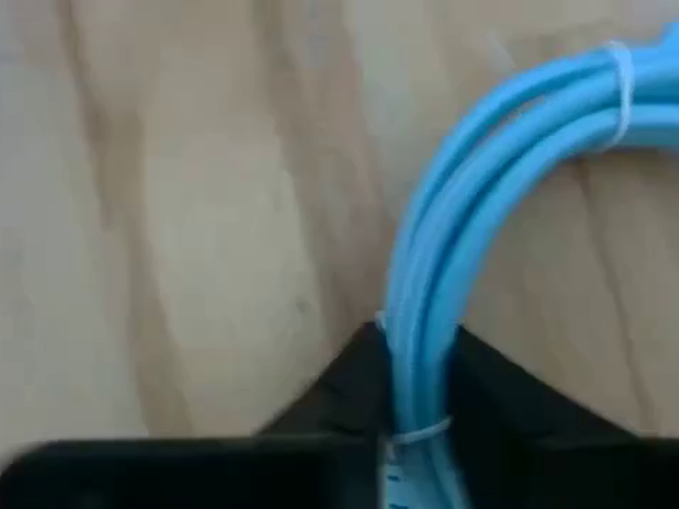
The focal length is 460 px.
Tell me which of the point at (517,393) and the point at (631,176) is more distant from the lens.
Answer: point at (631,176)
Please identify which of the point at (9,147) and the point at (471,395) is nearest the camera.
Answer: point at (471,395)
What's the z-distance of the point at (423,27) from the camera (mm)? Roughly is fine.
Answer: 116
